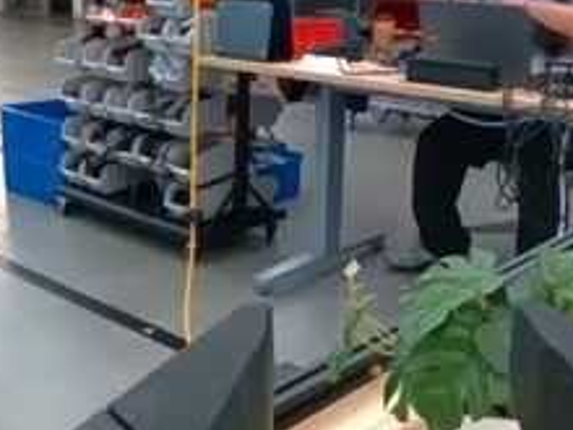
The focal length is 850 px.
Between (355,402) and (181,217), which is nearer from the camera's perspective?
(355,402)

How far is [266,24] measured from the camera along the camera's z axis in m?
2.79

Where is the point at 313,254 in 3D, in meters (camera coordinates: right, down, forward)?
(0.107, 0.150, 3.257)

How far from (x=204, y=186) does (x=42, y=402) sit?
119.3 centimetres

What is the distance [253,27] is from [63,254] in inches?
48.24

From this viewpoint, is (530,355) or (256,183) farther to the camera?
(256,183)

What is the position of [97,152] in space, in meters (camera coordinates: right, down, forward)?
(-0.802, -0.267, 3.629)

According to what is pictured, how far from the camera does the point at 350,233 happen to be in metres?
3.58

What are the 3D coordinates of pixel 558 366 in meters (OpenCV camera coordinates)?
(0.028, 0.016, 0.086)

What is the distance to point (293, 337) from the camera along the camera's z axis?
2706mm

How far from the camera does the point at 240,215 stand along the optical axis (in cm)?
345.0

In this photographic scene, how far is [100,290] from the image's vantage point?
119.22 inches

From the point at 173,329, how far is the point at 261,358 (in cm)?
268.8

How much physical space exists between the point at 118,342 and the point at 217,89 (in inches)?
41.22

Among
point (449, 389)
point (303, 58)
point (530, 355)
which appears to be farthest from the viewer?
point (303, 58)

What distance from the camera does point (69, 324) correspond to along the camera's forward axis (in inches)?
109.54

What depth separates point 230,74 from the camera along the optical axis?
10.321 feet

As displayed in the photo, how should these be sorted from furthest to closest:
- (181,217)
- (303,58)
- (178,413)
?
(181,217) → (303,58) → (178,413)

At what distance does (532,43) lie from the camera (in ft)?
7.76

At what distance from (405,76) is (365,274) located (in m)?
0.96

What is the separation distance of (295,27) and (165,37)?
19.40 inches

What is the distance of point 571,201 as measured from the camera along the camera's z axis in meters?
2.55
